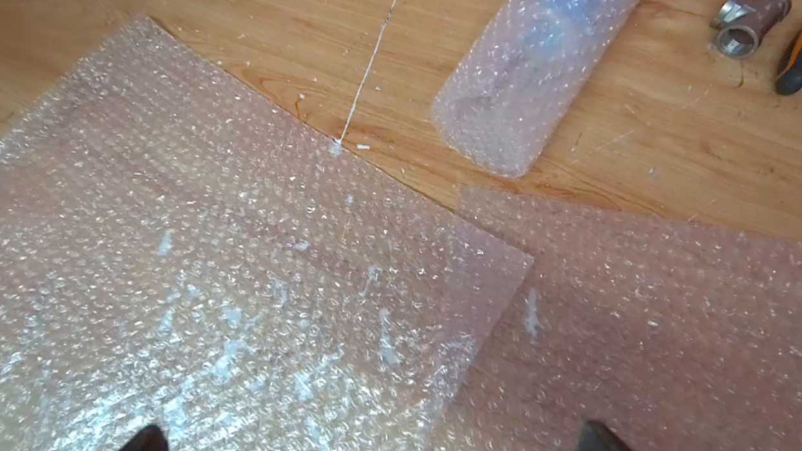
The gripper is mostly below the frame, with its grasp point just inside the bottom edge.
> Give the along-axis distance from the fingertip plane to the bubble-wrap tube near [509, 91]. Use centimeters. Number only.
20.1
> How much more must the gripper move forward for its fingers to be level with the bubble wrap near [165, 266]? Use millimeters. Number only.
189
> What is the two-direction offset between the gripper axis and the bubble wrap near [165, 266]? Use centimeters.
left by 14.8 and down by 8.7
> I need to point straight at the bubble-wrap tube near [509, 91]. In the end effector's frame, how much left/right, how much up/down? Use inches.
right by 3.2 and up by 1.0
